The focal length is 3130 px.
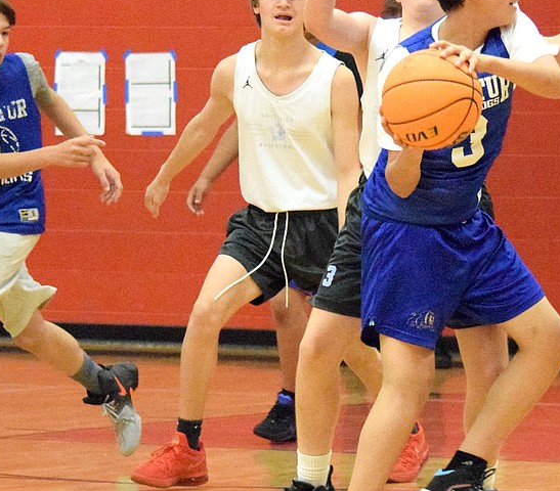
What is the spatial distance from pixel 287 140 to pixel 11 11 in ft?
4.76

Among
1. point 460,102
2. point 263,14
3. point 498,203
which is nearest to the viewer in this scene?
point 460,102

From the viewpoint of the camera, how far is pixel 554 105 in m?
17.0

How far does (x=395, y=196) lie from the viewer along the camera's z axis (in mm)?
7894

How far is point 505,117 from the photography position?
8.01 m

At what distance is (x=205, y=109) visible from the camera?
10968 millimetres

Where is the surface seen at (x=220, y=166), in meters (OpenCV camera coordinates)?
(-0.23, -0.30, 11.92)

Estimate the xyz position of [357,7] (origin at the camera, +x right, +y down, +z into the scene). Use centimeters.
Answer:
(44, -134, 1756)

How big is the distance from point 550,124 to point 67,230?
3.34 meters

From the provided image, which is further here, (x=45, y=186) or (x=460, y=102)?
(x=45, y=186)

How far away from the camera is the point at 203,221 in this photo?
18376mm

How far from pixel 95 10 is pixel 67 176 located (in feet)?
3.30

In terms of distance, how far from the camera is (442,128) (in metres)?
7.14

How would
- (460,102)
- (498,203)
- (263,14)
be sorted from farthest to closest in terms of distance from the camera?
(498,203) > (263,14) > (460,102)

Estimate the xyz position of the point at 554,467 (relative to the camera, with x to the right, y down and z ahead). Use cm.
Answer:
(97, 79, 1106)

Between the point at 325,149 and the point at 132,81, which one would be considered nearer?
the point at 325,149

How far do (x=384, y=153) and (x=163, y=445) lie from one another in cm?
381

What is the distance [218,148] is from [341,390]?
362 centimetres

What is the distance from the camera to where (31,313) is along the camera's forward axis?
11542mm

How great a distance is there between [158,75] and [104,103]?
15.4 inches

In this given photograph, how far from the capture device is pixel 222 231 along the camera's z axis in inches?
717

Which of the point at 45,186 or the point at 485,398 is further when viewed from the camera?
the point at 45,186

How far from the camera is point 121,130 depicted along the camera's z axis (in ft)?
60.7
